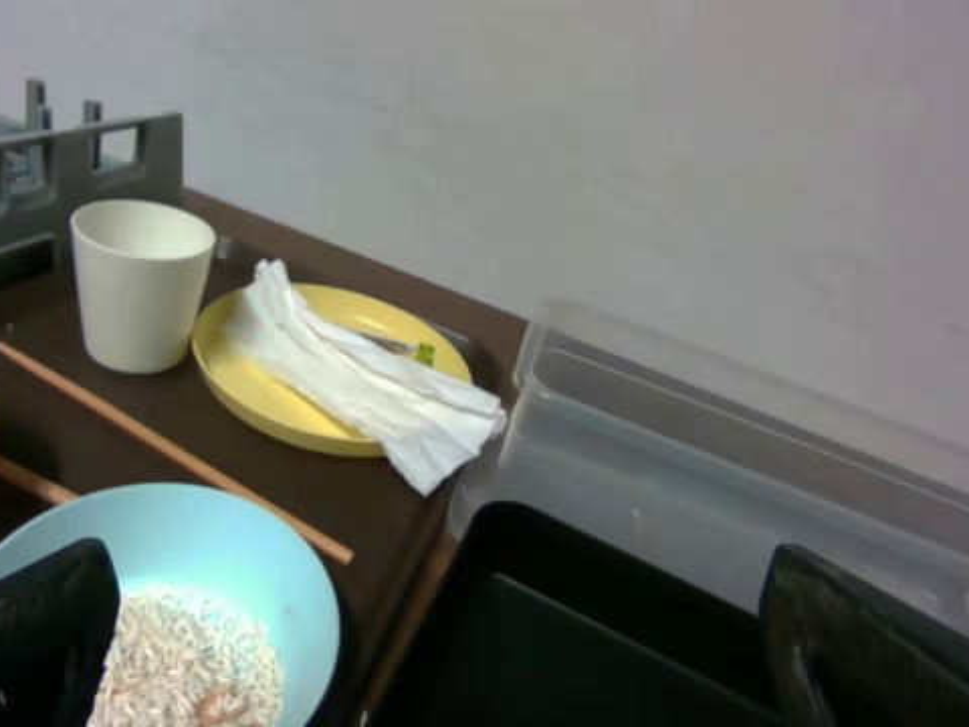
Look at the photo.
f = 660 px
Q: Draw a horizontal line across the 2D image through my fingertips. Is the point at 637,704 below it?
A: yes
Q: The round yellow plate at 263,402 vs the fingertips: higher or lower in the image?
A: higher
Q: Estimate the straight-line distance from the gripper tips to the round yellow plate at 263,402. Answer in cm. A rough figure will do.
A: 32 cm
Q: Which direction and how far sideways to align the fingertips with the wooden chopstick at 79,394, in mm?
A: left 194 mm
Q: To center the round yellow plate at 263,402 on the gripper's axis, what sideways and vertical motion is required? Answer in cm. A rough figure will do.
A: left 10 cm, down 12 cm
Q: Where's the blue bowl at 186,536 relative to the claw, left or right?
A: left
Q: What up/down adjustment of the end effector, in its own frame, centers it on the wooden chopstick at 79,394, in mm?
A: down 95 mm
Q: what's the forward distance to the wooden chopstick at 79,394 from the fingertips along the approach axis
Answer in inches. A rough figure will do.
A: 10 in
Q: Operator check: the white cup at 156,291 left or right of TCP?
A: left
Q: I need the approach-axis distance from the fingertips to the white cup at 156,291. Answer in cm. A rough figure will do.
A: 27 cm
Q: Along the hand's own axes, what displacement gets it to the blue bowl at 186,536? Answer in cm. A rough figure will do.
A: left 10 cm, down 11 cm, forward 14 cm
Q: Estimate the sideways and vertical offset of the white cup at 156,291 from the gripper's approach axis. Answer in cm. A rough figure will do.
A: left 15 cm, down 4 cm
